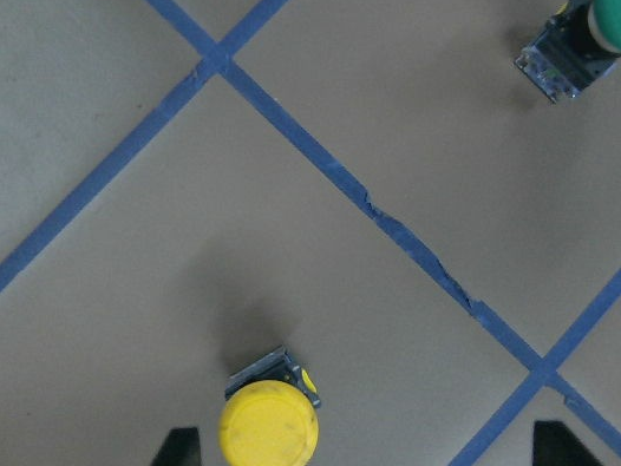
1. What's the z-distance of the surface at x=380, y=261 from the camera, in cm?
28.8 cm.
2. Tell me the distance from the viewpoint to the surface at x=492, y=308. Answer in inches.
11.4 in.
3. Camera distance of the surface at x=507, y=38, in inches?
11.5 in.
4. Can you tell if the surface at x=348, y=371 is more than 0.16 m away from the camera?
Yes.
